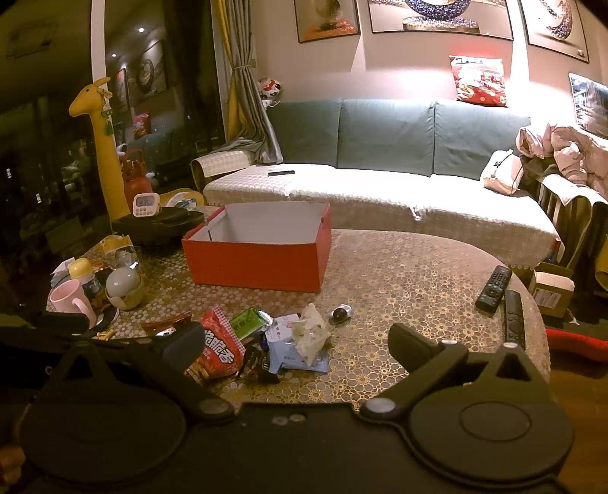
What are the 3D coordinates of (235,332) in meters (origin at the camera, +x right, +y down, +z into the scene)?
(-0.097, 0.116, 0.427)

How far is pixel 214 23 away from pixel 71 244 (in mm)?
2409

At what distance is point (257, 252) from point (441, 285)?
14.60 inches

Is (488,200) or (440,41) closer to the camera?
(488,200)

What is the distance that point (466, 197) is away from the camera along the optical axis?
44.74 inches

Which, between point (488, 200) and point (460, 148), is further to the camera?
point (460, 148)

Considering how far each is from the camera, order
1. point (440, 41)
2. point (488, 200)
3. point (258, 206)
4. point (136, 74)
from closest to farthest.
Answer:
point (258, 206)
point (488, 200)
point (440, 41)
point (136, 74)

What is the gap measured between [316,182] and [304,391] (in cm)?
128.4

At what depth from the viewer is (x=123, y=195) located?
124.6cm

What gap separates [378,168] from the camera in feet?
5.583

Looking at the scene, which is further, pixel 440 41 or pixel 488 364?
pixel 440 41

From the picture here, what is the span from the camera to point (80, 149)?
2.076 meters

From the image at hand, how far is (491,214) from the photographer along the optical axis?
96.2 centimetres

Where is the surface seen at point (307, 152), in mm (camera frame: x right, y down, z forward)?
(71, -751, 1913)

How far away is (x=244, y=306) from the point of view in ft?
1.738

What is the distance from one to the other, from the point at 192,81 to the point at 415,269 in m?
2.570

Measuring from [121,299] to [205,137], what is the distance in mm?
2169

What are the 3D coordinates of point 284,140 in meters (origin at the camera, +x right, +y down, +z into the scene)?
(-0.100, -0.872, 1.974)

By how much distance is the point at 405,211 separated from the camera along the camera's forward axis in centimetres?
113.4

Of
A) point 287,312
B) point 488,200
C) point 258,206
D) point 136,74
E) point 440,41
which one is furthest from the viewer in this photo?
point 136,74

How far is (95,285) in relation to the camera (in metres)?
0.541

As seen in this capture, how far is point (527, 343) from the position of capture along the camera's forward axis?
1.134ft

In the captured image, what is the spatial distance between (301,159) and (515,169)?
1.415 meters
